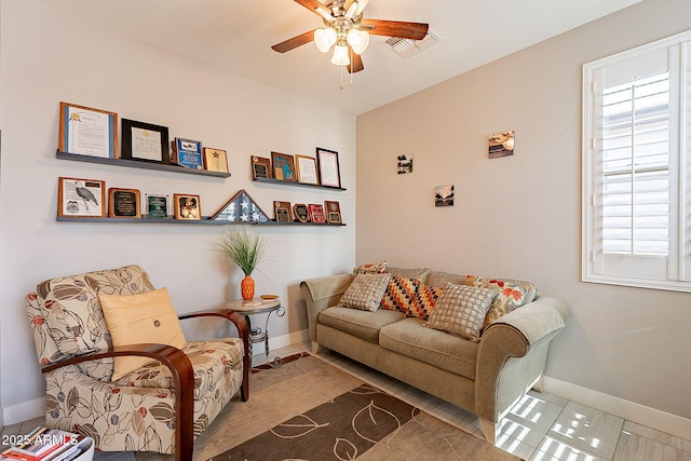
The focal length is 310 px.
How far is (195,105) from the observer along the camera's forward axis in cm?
275

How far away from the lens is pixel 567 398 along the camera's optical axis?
7.55 ft

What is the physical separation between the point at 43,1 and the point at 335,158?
2.67 metres

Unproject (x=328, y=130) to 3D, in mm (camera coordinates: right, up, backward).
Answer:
(-207, 1244, -3791)

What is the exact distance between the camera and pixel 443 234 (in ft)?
10.3

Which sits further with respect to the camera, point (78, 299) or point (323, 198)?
point (323, 198)

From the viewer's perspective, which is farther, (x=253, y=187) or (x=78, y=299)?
(x=253, y=187)

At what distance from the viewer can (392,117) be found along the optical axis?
11.9 ft

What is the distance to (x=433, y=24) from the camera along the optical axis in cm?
224

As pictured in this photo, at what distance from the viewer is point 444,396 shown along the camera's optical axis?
206cm

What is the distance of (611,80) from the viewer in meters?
2.15

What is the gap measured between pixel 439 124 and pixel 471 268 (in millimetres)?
1490

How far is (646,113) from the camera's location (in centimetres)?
202

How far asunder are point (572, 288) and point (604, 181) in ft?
2.66

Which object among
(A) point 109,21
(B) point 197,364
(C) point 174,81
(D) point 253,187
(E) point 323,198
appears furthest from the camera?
(E) point 323,198

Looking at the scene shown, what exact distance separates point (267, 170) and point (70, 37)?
66.7 inches

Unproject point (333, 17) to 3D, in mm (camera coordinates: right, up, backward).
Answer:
(-71, 1217, -1751)

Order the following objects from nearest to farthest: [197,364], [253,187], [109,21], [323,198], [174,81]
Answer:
[197,364] → [109,21] → [174,81] → [253,187] → [323,198]

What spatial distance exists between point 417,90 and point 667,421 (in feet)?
10.8

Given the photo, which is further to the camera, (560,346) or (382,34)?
(560,346)

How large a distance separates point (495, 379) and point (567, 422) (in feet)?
2.45

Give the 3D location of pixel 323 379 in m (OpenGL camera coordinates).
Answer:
(-0.19, -1.26, -2.59)

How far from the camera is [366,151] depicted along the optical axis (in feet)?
13.0
